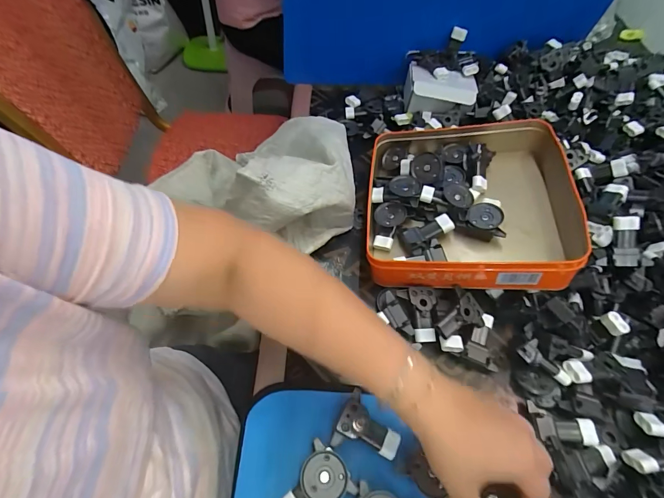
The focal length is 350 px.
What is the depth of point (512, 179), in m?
0.43
